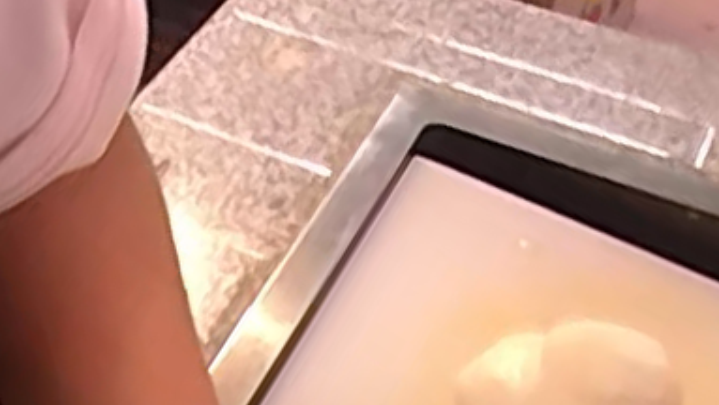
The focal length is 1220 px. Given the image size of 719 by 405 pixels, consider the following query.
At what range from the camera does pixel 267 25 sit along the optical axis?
0.727 m

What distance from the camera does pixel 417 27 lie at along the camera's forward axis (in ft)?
2.422

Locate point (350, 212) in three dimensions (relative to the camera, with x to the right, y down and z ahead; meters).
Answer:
(-0.005, 0.005, 0.618)

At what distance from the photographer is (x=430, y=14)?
0.750m

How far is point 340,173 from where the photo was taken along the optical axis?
0.644m

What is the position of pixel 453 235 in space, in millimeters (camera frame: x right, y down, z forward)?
(48, 17, 642)

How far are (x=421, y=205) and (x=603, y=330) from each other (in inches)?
6.52

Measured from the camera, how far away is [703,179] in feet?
2.138

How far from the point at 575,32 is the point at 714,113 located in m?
0.099

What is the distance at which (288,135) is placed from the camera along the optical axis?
25.83 inches

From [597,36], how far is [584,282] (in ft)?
0.593

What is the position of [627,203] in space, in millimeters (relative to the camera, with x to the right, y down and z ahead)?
(140, 0, 651)

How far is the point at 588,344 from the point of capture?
20.02 inches

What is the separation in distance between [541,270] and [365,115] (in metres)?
0.131

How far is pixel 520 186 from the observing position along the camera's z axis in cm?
66.3

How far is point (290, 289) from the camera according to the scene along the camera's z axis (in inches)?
22.99

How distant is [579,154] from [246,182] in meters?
0.179
